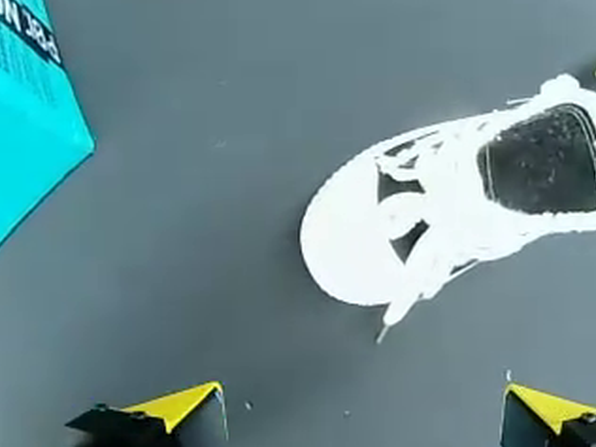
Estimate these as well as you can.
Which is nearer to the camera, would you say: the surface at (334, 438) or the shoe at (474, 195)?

the shoe at (474, 195)

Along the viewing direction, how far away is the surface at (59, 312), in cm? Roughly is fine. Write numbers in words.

twenty-eight centimetres

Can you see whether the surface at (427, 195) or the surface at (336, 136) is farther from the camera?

the surface at (336, 136)

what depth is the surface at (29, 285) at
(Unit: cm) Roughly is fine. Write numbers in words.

twenty-eight centimetres

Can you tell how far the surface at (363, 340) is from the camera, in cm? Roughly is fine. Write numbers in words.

twenty-six centimetres

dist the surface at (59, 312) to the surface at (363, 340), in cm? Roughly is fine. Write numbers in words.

twenty-four centimetres

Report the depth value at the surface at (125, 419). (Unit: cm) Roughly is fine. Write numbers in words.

eight centimetres

